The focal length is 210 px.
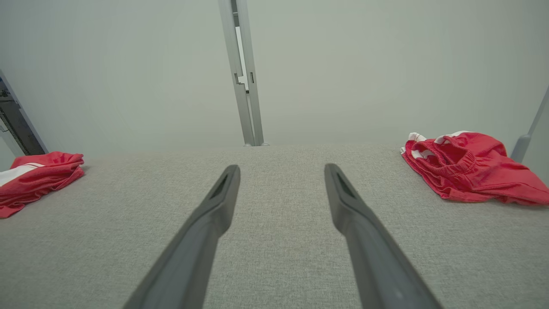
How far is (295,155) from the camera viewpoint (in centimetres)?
43.9

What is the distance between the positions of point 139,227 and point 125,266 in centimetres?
5.9

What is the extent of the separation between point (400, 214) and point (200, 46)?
28.59 inches

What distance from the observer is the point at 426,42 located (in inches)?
24.34

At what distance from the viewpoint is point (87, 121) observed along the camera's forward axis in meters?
0.858

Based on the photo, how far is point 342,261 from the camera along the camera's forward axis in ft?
0.722

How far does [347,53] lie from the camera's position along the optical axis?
654mm

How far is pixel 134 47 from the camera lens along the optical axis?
711mm

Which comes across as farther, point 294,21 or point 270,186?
point 294,21

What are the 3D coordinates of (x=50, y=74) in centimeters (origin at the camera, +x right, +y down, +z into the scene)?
(-86.8, -30.8, 77.7)

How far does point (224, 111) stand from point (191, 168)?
15.94 inches

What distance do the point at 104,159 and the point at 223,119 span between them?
38.9 centimetres

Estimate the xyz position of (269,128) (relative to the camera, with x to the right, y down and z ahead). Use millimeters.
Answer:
(-17, -91, 797)

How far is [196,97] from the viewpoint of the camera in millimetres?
768

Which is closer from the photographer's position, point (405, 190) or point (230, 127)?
point (405, 190)

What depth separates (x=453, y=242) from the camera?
0.226 metres

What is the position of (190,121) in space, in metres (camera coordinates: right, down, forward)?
(-0.320, -0.123, 0.813)

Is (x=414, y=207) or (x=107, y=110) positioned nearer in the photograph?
(x=414, y=207)

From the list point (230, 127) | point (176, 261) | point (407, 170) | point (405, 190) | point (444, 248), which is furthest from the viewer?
point (230, 127)

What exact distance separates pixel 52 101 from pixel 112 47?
0.397 m

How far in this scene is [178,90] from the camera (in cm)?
76.3

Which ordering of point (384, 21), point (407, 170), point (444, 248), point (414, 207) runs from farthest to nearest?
point (384, 21)
point (407, 170)
point (414, 207)
point (444, 248)

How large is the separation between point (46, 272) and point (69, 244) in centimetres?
3.9
